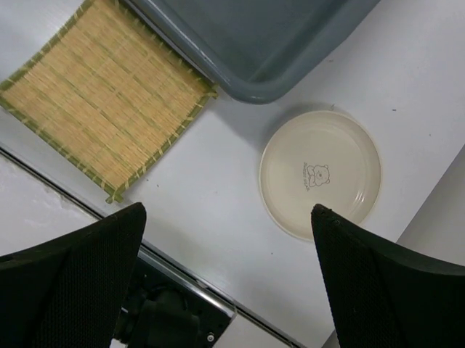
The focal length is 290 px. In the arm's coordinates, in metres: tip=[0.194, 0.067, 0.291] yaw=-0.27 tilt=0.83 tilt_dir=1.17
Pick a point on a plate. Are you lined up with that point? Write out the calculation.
Plate: pixel (320, 159)
Where the gripper would land if lowered vertically: (209, 175)
Error right in the image ≈ 0.175 m
Error up in the image ≈ 0.025 m
Image right, in the arm's axes = (cos(yaw), sin(yaw)) = (cos(-0.27), sin(-0.27)) = (0.964, -0.267)
Image up, in the arm's axes = (-sin(yaw), cos(yaw)) = (0.267, 0.964)
Move = error right * image right + error up * image up = 0.175 * (0.964, -0.267) + 0.025 * (0.267, 0.964) = (0.175, -0.023) m
New position = tip + move = (0.194, 0.067) + (0.175, -0.023) = (0.369, 0.044) m
Length of the move = sqrt(0.175^2 + (-0.023)^2) = 0.177 m
Lined up (within 0.02 m)? 0.177 >= 0.02, so no
